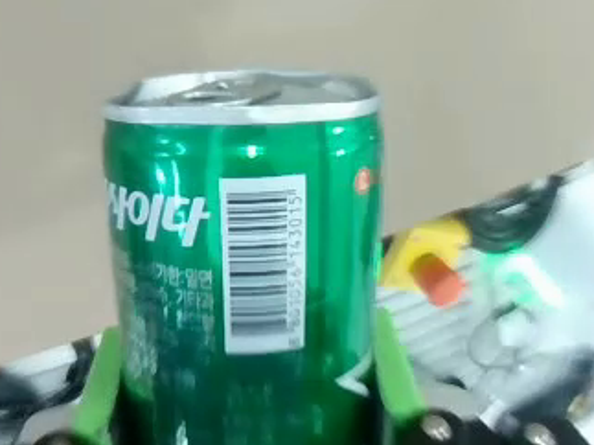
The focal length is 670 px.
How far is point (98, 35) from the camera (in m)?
0.334
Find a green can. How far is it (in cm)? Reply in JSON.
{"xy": [241, 173], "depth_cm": 10.0}
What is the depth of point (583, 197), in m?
0.690
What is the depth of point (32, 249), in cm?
38.3
